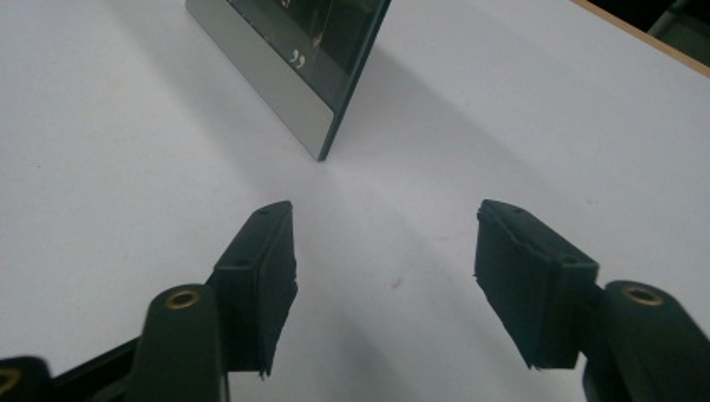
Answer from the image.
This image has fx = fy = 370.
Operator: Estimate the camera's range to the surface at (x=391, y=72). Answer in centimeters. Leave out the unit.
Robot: 24.0
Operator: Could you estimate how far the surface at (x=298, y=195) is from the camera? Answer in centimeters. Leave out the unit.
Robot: 16.8
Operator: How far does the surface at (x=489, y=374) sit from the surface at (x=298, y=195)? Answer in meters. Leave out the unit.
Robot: 0.107
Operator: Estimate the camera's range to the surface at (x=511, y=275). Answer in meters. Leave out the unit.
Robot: 0.083
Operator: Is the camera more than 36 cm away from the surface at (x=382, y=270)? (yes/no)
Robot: No
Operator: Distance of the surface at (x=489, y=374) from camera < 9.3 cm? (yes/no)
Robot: No
